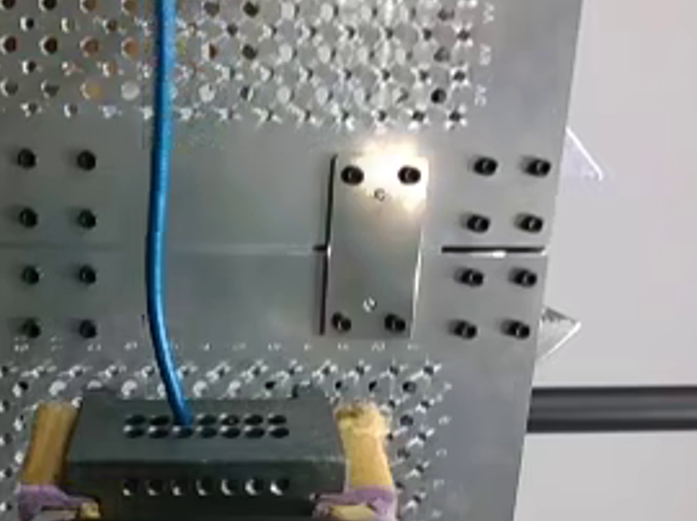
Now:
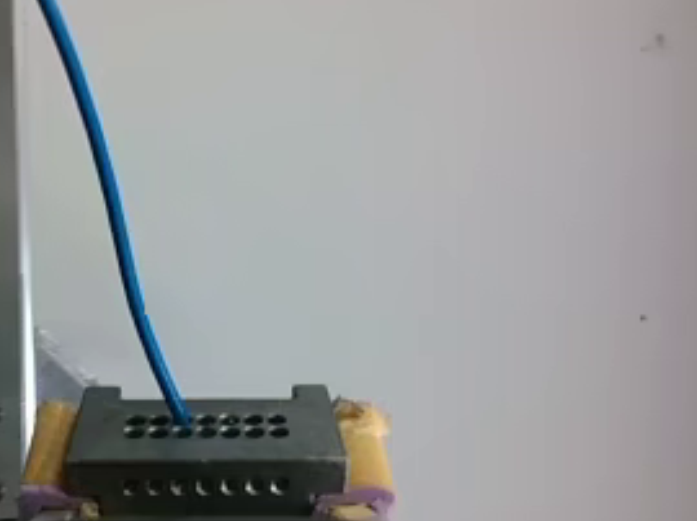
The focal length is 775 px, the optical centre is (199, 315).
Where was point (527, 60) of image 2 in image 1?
out of view
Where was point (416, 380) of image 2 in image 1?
out of view
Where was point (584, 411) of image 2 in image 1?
out of view
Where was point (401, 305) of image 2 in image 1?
out of view
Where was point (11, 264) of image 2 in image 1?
[570, 60]
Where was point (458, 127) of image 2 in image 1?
out of view
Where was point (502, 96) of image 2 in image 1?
out of view
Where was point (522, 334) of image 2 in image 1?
out of view
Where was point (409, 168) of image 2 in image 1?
out of view
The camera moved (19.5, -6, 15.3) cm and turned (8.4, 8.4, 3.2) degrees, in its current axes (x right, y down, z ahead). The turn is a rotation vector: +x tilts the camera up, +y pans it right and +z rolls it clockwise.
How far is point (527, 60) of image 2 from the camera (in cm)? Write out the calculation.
Same point in image 1: out of view, so can't triangulate
Depth by eye ≈ 37.5 cm
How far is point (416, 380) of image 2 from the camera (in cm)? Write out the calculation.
Same point in image 1: out of view, so can't triangulate
Depth by eye ≈ 37.9 cm
